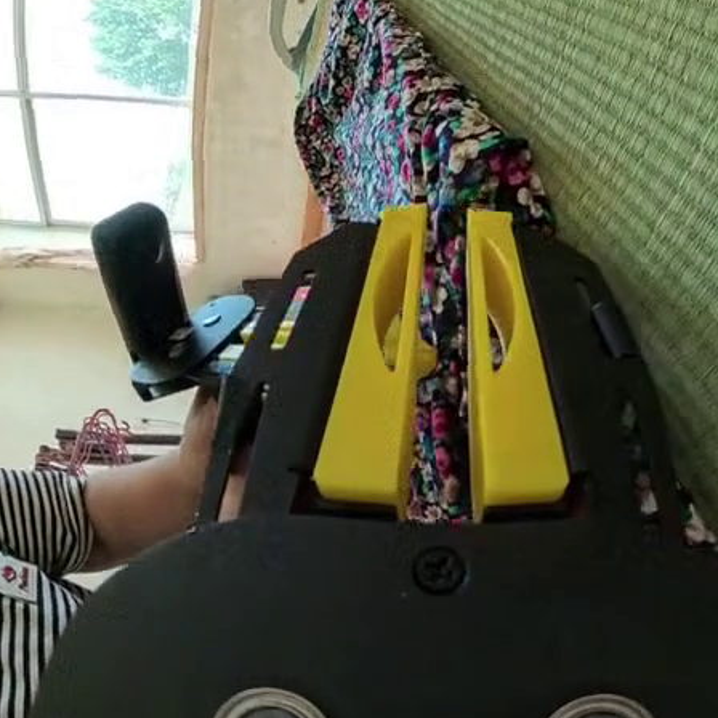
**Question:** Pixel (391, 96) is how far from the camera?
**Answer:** approx. 8.3 inches

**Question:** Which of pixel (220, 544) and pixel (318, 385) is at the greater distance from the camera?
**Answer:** pixel (318, 385)

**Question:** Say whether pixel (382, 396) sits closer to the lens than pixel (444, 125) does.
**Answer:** yes

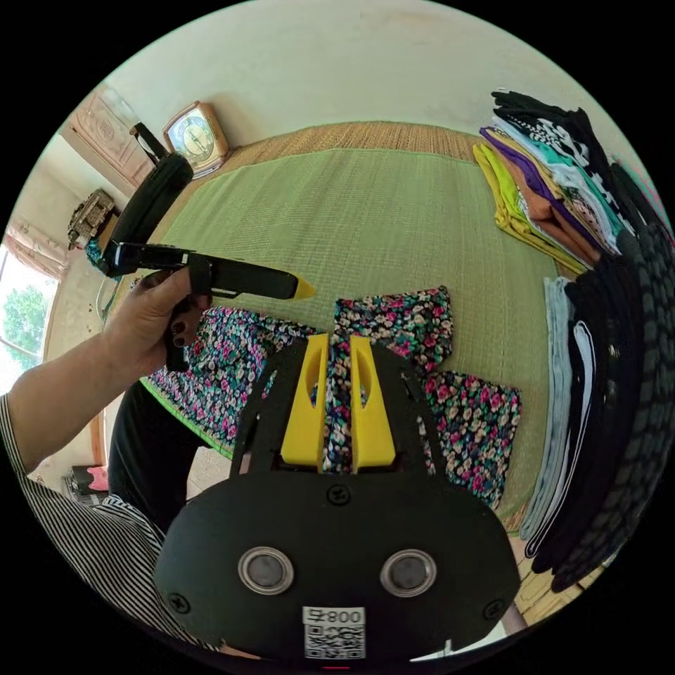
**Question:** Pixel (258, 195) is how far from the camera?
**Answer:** approx. 14.2 inches

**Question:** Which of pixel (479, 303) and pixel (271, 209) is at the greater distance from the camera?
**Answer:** pixel (271, 209)

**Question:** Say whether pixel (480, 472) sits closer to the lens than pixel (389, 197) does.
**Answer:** yes

